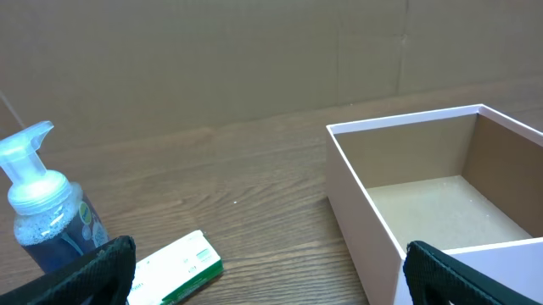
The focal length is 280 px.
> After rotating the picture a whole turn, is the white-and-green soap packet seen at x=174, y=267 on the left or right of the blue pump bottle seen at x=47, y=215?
Right
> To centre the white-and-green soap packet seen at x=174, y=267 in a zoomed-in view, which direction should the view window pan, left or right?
Left
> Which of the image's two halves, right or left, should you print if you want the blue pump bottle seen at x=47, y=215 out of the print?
Right
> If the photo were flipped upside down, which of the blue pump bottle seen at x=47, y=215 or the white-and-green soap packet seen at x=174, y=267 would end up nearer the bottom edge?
The blue pump bottle
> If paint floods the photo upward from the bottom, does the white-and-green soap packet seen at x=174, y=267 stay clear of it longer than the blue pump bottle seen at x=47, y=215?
No
